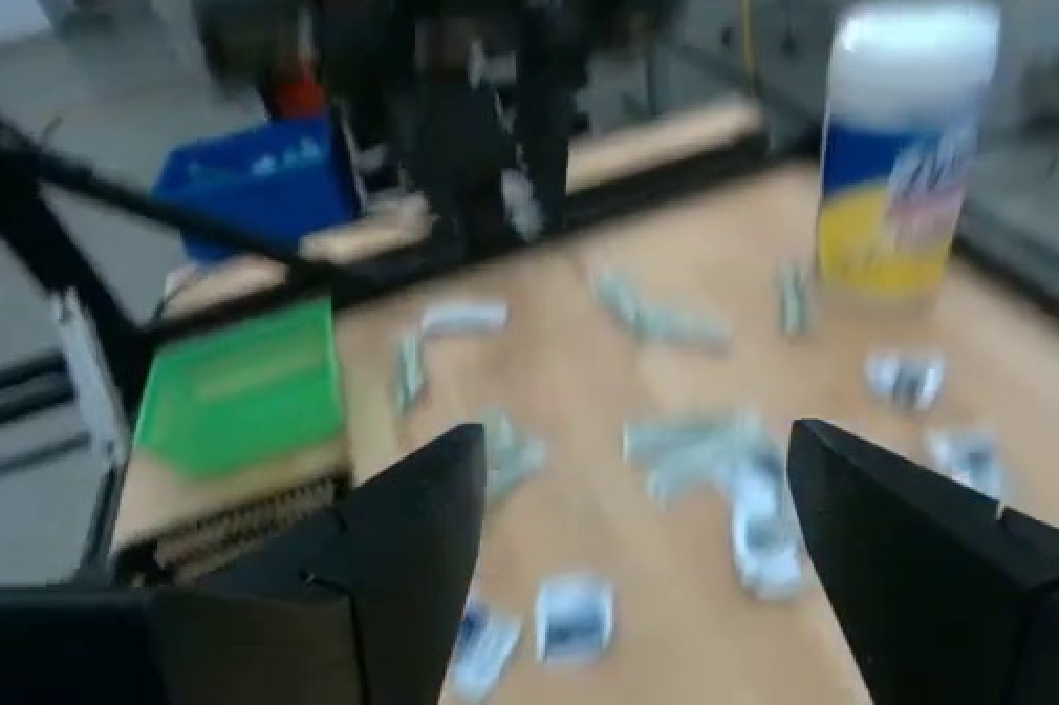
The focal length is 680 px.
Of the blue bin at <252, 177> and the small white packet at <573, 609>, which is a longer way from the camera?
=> I think the blue bin.
